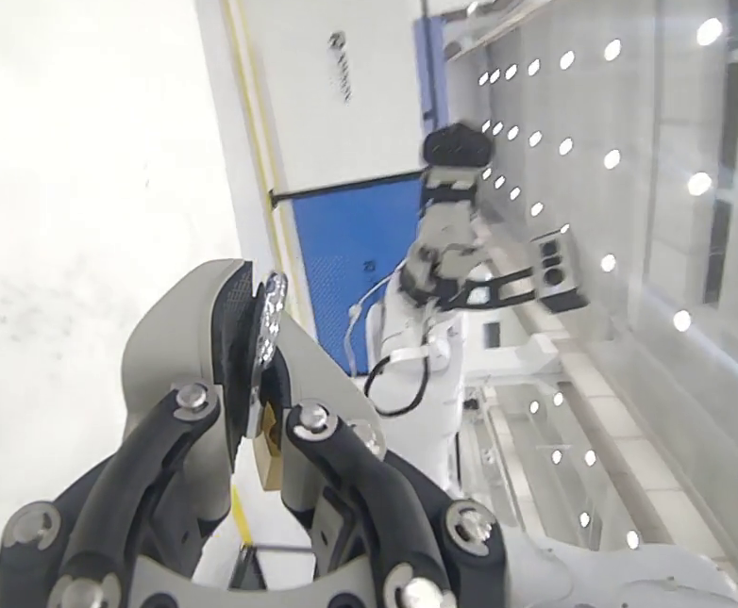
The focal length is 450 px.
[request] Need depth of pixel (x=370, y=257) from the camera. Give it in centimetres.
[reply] Roughly 360.1cm.
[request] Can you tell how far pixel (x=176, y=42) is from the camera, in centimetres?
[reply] Roughly 46.4cm.
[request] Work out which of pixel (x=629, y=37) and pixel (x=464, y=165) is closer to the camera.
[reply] Pixel (x=464, y=165).
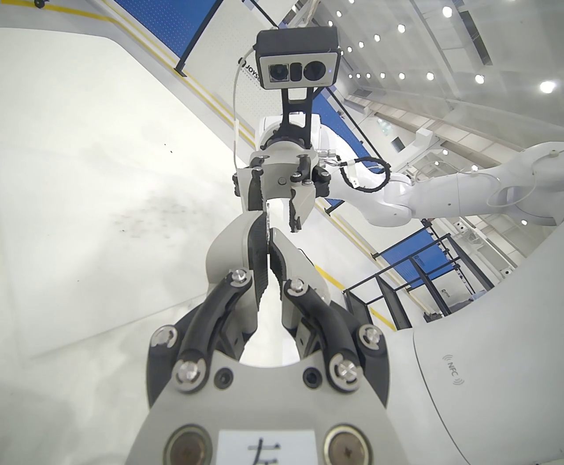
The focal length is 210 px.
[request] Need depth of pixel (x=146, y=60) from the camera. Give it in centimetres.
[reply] Roughly 208.7cm.
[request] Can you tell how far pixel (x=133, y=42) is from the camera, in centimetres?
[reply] Roughly 208.8cm.
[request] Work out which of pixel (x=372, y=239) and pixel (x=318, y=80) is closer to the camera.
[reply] Pixel (x=318, y=80).
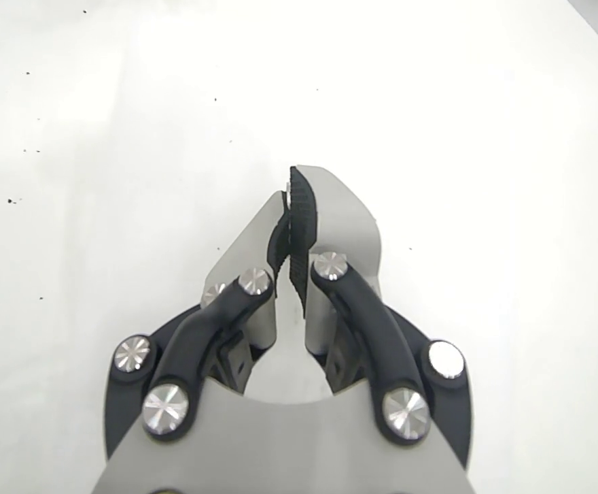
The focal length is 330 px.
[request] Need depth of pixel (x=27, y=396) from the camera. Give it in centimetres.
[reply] Roughly 14.8cm.
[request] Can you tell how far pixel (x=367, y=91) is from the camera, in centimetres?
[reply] Roughly 21.0cm.
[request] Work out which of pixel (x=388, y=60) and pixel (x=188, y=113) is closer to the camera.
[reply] Pixel (x=188, y=113).
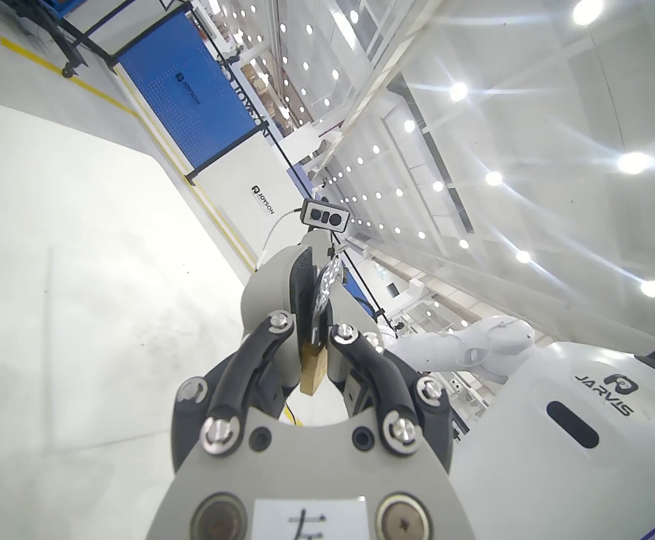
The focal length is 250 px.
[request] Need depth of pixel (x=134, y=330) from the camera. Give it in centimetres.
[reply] Roughly 28.0cm.
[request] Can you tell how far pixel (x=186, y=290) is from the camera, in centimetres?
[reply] Roughly 42.4cm.
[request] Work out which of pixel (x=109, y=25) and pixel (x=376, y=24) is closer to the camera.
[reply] Pixel (x=109, y=25).
